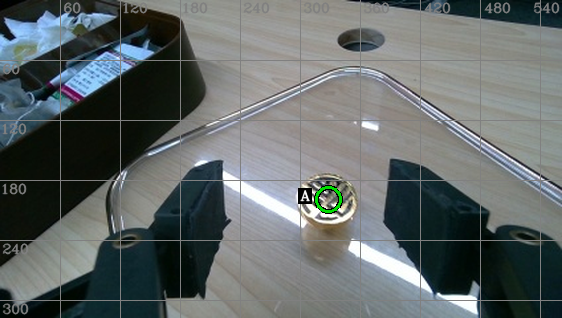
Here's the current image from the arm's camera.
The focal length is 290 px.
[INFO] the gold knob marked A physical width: 0.03 m.
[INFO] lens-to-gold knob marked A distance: 0.16 m.
